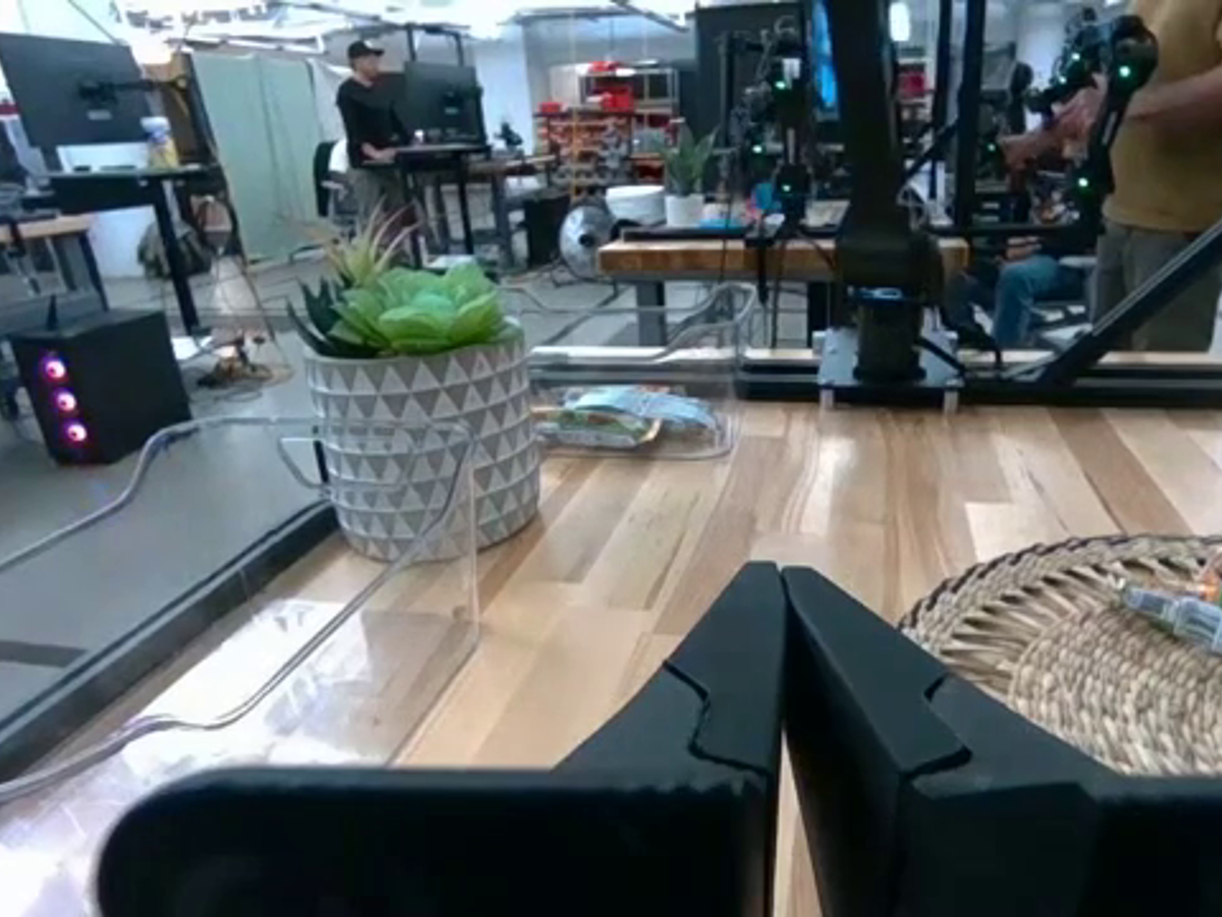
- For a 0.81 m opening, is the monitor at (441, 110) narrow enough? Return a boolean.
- True
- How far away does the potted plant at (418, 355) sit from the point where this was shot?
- 0.47 m
